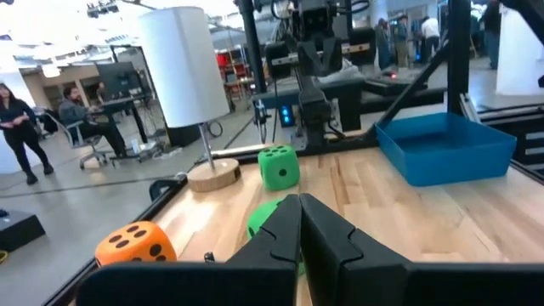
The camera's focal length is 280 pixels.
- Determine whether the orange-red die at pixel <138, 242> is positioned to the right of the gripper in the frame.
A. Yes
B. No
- B
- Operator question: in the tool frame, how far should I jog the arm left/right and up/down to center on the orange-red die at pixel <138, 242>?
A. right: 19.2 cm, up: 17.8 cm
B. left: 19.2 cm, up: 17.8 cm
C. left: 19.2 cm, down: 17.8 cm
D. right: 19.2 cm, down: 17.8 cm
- C
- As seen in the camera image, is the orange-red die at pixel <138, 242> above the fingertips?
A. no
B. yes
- A
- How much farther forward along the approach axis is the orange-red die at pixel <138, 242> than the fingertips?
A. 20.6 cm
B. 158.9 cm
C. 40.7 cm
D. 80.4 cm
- A
